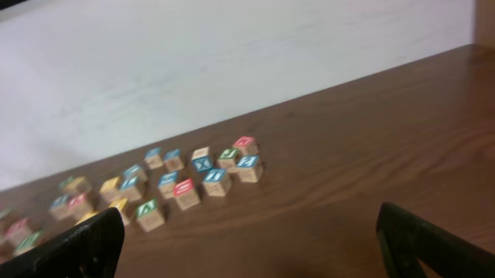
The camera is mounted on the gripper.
Q: Is the plain-faced cube at 217,182 within a radius of 15 inches around the gripper fingertips? Return a boolean.
A: true
